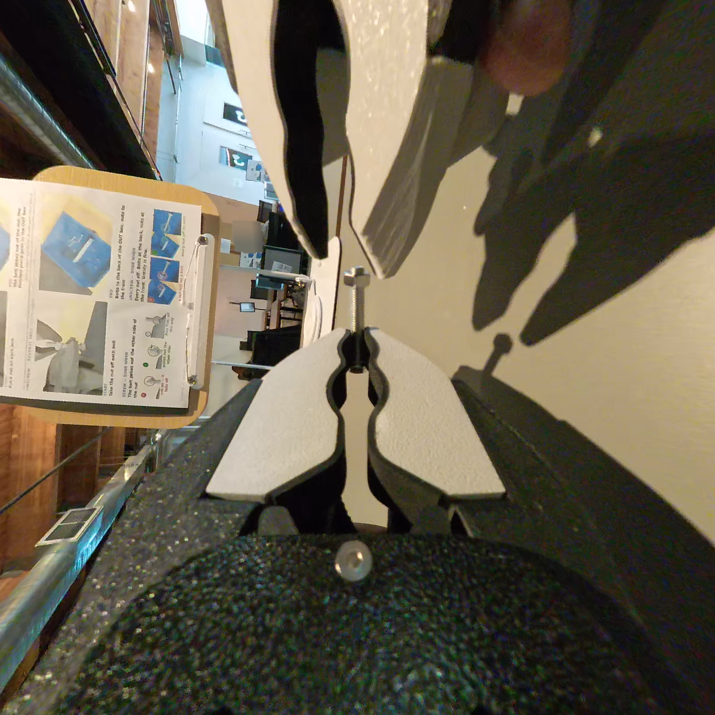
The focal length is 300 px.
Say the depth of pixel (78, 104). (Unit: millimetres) approx. 2827 mm
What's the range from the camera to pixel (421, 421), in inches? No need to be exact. approx. 3 in
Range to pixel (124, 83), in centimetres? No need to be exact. approx. 484 cm
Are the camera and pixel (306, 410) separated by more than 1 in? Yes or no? yes
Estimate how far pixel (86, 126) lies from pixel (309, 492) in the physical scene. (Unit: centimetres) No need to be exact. approx. 473 cm
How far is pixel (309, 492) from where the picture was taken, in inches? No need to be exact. approx. 3 in
